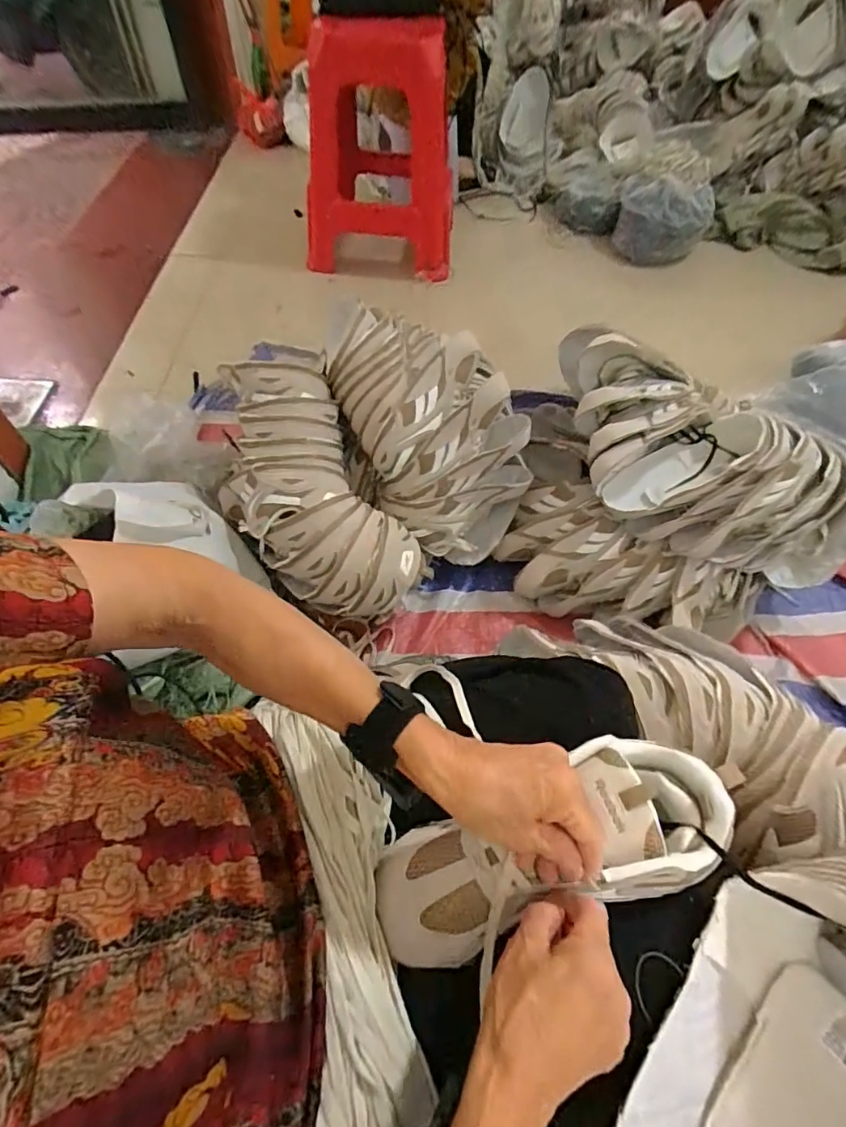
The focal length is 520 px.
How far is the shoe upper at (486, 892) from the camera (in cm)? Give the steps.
Opposite edges: (377, 906), (726, 788)
Real size ≈ 26.5 cm
Apparent size = √((726 − 377)² + (906 − 788)²) = 368 px
Depth = focal length × real size / apparent size = 520 × 26.5 / 368 = 37.4 cm
